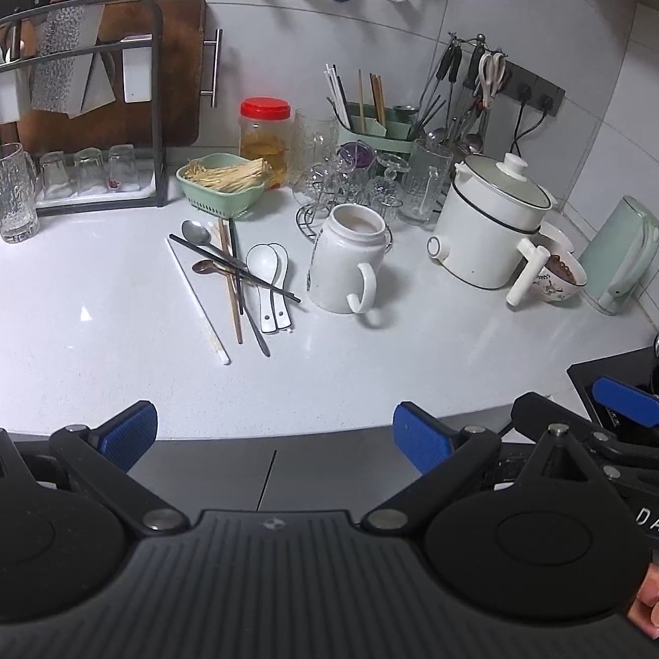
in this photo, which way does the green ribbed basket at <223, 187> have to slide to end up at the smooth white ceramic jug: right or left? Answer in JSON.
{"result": "right"}

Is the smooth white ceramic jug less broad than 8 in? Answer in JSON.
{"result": true}

